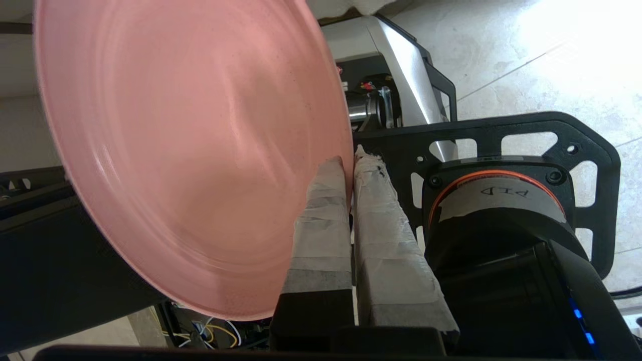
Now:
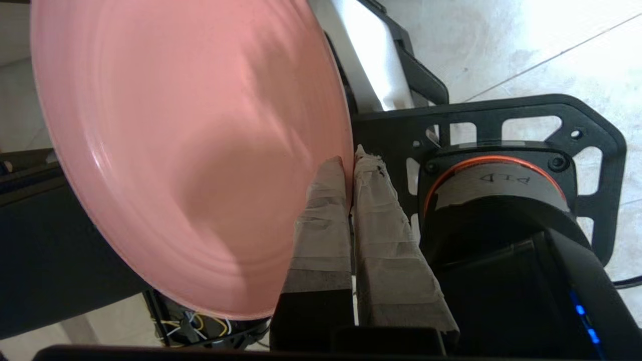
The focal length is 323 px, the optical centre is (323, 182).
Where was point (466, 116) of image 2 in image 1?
[467, 133]
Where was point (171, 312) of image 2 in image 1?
[181, 325]
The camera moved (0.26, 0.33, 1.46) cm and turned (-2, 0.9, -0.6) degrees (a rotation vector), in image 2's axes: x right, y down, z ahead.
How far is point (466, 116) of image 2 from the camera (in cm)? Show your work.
In image 1: (467, 133)
Lens distortion: small
Without the rotation = (467, 133) rotated by (2, -0.9, 0.6) degrees = (462, 123)
Parallax in y = 123 − 116 = 7 px, too small to triangulate
Estimated depth ≈ 22.1 cm
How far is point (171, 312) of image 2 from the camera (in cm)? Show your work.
In image 1: (181, 325)
Lens distortion: small
Without the rotation = (181, 325) rotated by (2, -0.9, 0.6) degrees = (176, 311)
Parallax in x = 176 − 171 = 5 px, too small to triangulate
Estimated depth ≈ 49.4 cm
